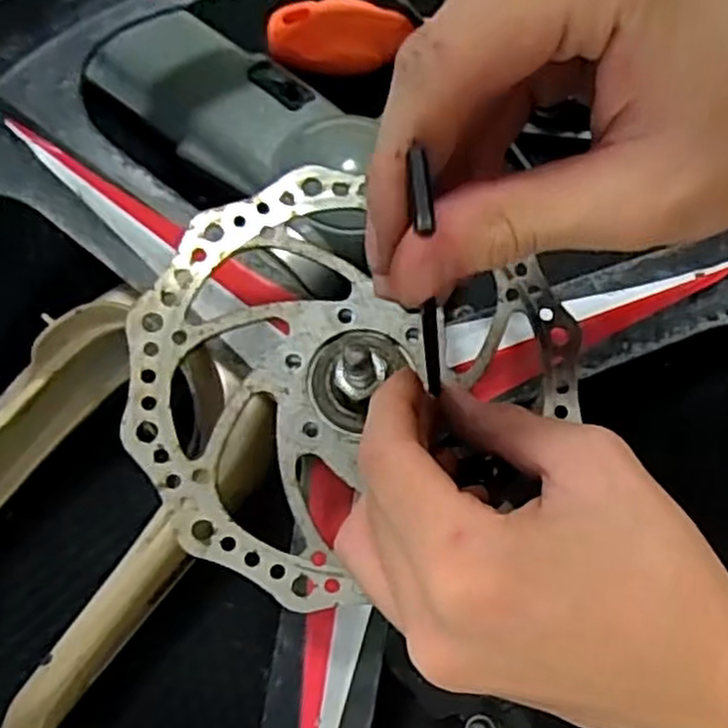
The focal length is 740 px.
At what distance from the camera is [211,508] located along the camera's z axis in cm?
25.4

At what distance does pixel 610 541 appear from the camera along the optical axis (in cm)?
17.3

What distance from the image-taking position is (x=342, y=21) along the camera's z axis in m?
0.388

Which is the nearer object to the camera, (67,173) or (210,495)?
(210,495)

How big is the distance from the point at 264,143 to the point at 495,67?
8.54 inches

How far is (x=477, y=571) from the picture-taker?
16.3 centimetres

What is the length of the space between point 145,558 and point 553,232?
0.685ft

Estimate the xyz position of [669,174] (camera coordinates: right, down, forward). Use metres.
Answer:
(0.070, -0.041, 0.166)

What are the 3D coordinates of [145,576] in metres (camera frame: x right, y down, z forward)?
(-0.081, 0.086, 0.301)

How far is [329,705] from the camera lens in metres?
0.261

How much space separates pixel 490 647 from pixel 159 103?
0.311m

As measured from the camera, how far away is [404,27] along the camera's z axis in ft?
1.280

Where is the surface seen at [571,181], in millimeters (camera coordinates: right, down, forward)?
(48, -39, 170)

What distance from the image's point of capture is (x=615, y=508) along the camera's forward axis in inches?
7.24

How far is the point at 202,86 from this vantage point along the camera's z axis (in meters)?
0.387

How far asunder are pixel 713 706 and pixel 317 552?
0.440 feet

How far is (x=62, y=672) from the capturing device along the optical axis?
0.298 m

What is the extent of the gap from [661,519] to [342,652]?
0.137 meters

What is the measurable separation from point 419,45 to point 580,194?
0.147ft
